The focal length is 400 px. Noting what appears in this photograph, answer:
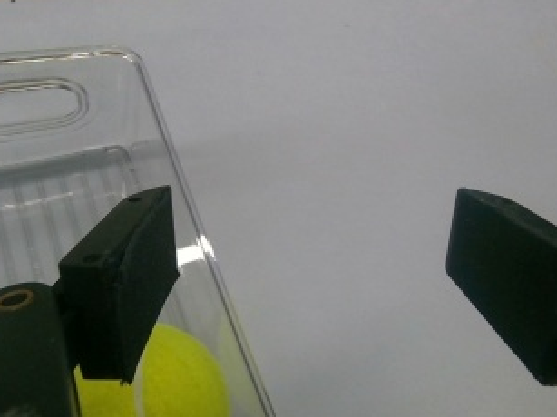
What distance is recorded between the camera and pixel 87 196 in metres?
0.207

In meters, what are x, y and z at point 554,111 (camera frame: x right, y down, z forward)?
(0.260, -0.092, 0.372)

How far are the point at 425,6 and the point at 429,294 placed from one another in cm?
27.1

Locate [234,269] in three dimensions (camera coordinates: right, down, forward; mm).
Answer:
(-24, 34, 218)

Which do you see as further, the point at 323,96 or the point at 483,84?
the point at 483,84

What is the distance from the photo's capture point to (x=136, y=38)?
0.828 ft

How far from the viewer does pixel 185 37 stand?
265 mm

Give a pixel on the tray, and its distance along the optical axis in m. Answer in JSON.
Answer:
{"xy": [4, 182], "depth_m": 0.196}

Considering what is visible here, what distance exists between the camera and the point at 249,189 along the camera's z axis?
238mm

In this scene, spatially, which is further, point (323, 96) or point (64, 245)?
point (323, 96)

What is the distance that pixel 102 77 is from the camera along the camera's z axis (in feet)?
0.547

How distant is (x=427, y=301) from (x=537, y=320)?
0.596 feet

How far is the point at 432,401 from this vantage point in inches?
8.90

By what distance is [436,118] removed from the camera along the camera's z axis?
316mm

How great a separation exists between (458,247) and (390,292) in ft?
0.479

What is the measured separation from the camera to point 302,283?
227 mm

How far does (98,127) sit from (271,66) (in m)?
0.126

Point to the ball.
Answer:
[180, 381]

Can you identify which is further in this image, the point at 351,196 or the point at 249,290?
the point at 351,196
